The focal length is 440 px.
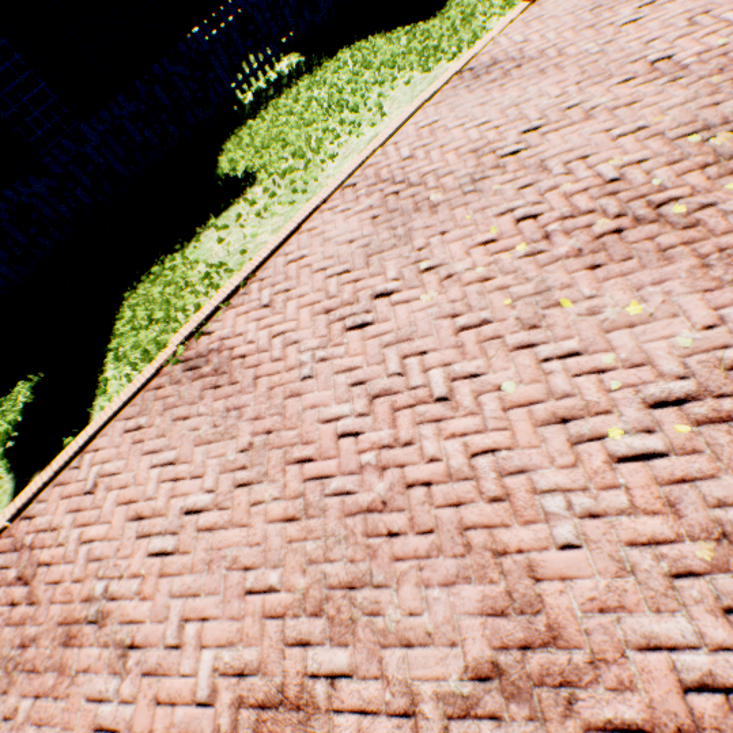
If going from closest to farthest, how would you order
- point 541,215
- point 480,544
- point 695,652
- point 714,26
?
point 695,652 < point 480,544 < point 541,215 < point 714,26

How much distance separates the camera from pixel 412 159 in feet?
18.4

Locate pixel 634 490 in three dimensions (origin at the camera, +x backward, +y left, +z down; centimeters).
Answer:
(-259, -158, 74)

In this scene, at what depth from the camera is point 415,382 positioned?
142 inches

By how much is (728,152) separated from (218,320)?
5130mm

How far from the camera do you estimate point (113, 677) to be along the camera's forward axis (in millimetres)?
3043

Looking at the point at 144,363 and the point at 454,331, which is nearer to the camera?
the point at 454,331

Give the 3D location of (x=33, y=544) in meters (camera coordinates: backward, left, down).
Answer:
(-4.13, 3.31, 1.77)

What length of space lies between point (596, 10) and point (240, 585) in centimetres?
821

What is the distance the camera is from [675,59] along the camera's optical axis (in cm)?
491

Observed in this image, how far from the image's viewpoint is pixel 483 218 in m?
4.46

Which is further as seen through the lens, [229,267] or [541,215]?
[229,267]

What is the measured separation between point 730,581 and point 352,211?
4.82 m

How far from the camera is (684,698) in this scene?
201cm

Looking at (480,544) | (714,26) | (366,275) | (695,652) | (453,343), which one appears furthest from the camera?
(714,26)

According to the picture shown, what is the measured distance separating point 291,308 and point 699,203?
12.2ft

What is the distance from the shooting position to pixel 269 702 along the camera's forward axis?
2.60m

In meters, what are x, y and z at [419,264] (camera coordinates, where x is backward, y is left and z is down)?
(-4.42, -0.52, -1.01)

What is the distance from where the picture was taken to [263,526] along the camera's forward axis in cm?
333

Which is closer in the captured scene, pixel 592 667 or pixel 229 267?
pixel 592 667

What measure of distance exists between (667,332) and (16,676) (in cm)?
564

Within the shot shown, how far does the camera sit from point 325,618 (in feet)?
9.10

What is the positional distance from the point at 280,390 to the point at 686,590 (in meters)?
3.23
